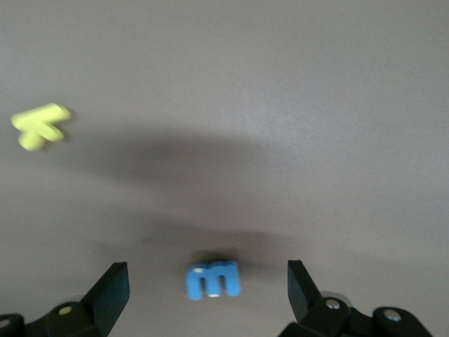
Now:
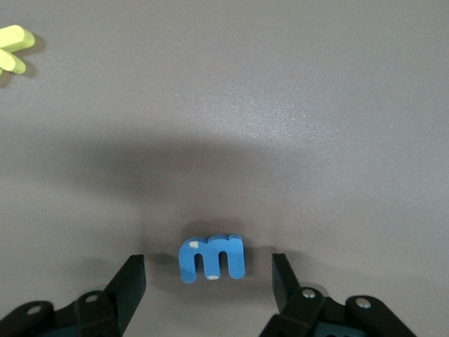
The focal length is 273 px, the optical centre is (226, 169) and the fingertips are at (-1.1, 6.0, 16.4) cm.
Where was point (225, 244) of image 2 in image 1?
[223, 270]
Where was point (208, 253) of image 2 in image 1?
[209, 277]
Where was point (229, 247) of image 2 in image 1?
[227, 271]
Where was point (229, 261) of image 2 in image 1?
[227, 283]
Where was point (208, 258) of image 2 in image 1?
[210, 281]
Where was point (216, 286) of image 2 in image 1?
[218, 303]
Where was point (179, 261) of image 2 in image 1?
[186, 283]
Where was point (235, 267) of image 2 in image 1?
[232, 286]
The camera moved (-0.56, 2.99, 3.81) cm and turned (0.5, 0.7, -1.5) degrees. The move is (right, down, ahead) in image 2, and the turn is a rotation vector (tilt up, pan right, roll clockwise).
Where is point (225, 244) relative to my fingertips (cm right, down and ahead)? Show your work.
Same point in image 1: (223, 270)
Lens distortion: small
Without the rotation = (223, 270) rotated by (-0.5, -0.7, 1.5) degrees = (217, 273)
Disparity in y = 273 − 244 = 29 px
Pixels from centre = 273 − 169 = 104 px
Depth = (focal length × move down − pixels from centre × move ahead) / disparity = (273 × 2.99 − 104 × 3.81) / 29 = (816.27 − 396.24) / 29 = 420.03 / 29 = 14.5 cm
Right of the camera = (x − centre x) × depth / focal length = (225 − 226) × 14.5 / 273 = -0.1 cm
Down from the camera = (y − centre y) × depth / focal length = (244 − 169) × 14.5 / 273 = 4.0 cm
Offset = (right, down, depth) − fingertips = (-0.1, 4.0, 14.5) − (-1.1, 6.0, 16.4) = (1.0, -2.0, -1.9) cm
Would closing now pinch that exact spot? no
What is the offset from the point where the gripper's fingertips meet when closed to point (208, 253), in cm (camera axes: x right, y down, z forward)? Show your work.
Same point in image 1: (209, 277)
Lens distortion: small
Without the rotation = (209, 277) rotated by (-0.5, -0.7, 1.5) degrees = (203, 279)
Disparity in y = 279 − 253 = 26 px
Pixels from centre = 279 − 169 = 110 px
Depth = (focal length × move down − pixels from centre × move ahead) / disparity = (273 × 2.99 − 110 × 3.81) / 26 = (816.27 − 419.1) / 26 = 397.17 / 26 = 15.3 cm
Right of the camera = (x − centre x) × depth / focal length = (208 − 226) × 15.3 / 273 = -1.0 cm
Down from the camera = (y − centre y) × depth / focal length = (253 − 169) × 15.3 / 273 = 4.7 cm
Offset = (right, down, depth) − fingertips = (-1.0, 4.7, 15.3) − (-1.1, 6.0, 16.4) = (0.1, -1.3, -1.1) cm
Would closing now pinch that exact spot? maybe
